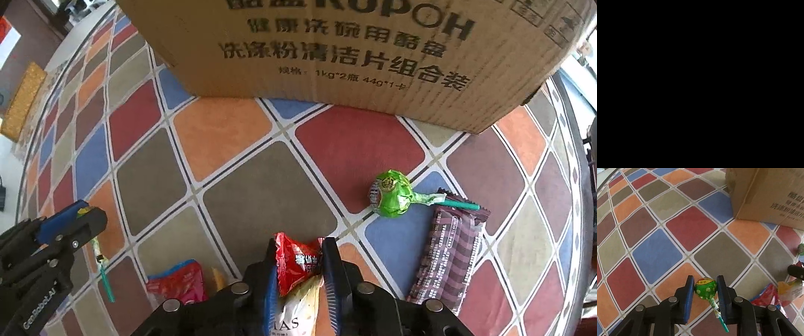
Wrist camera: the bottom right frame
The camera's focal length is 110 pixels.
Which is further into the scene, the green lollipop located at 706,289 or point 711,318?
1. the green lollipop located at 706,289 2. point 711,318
2.
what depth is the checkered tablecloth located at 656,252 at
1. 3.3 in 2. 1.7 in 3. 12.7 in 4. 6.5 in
4.
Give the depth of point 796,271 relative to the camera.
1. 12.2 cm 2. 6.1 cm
1.
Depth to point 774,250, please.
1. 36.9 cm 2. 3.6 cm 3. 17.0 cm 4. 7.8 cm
3.
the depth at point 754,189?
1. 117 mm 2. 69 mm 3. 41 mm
1.
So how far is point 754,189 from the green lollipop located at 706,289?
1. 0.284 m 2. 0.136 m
2.
